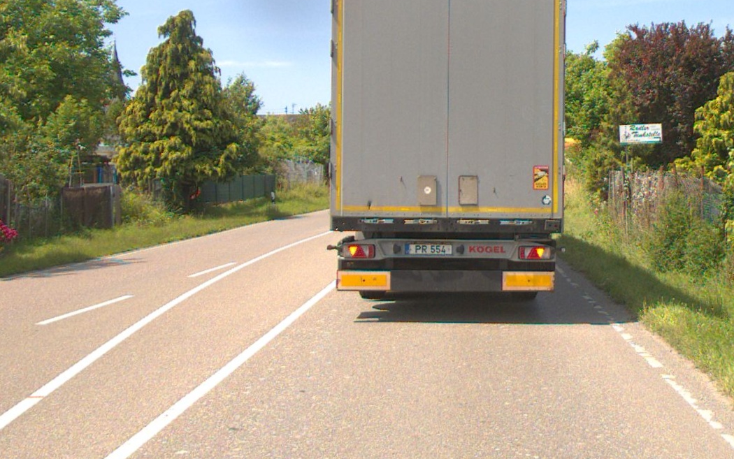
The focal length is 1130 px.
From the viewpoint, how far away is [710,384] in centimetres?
846

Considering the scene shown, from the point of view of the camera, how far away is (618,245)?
83.3ft

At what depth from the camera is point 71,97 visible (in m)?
47.3

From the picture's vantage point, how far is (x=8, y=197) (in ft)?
95.4

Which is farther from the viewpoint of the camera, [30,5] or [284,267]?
[30,5]

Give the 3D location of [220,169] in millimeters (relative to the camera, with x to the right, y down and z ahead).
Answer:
(-5447, -2166, 43146)

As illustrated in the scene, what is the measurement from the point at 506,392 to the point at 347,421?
1461mm

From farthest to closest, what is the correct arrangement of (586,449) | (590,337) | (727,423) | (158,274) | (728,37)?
(728,37), (158,274), (590,337), (727,423), (586,449)

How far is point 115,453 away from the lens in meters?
6.62

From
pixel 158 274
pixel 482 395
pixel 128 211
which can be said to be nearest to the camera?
pixel 482 395

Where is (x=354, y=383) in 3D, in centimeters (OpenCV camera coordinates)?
(-9, 112, 872)

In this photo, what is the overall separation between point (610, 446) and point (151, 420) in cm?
296

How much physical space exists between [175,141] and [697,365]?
115ft

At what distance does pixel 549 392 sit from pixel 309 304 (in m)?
6.29

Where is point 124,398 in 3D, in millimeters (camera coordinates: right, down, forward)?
(-1713, 1143, 8315)

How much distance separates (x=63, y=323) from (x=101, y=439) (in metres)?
5.95

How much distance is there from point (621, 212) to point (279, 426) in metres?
21.6

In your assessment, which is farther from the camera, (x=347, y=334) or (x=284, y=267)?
(x=284, y=267)

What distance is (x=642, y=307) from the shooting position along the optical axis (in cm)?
1290

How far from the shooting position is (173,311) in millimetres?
13653

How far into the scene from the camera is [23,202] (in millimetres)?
30250

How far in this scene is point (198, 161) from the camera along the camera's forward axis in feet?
142

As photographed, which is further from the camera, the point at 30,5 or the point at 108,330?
the point at 30,5
